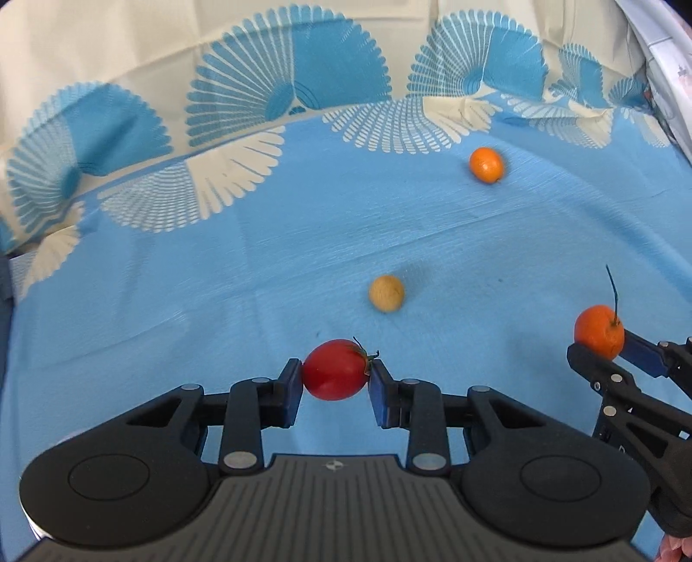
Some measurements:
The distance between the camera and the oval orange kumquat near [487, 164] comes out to 29 cm.
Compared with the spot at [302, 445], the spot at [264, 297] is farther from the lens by 6 cm.
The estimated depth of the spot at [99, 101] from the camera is 25 cm.
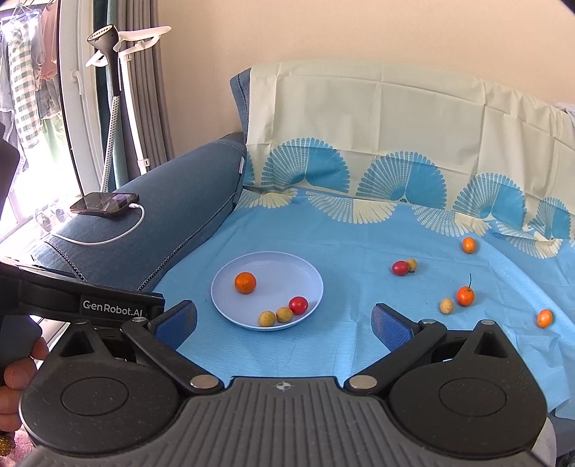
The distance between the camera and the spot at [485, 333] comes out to 7 cm.
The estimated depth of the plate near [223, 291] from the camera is 47 cm.
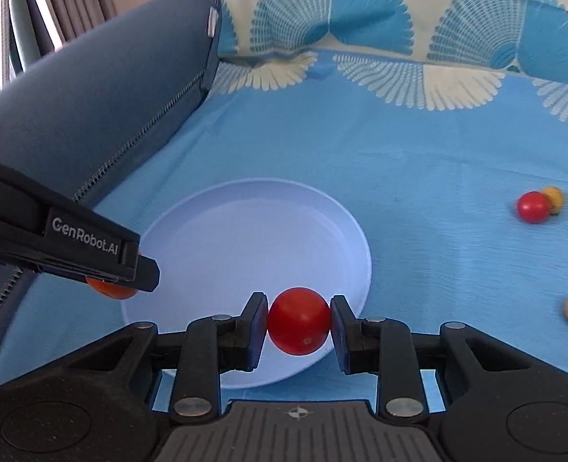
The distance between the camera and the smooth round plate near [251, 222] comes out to 32 cm.
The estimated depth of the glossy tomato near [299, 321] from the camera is 13 cm.
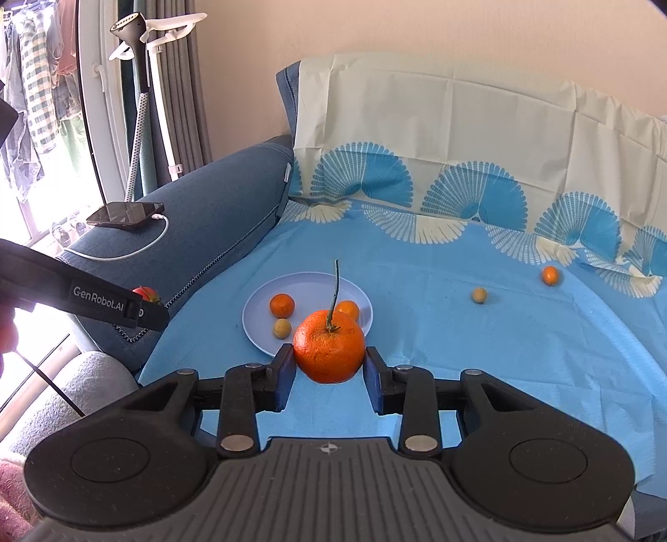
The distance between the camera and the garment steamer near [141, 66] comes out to 61 cm.
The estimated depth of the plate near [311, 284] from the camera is 54 cm.
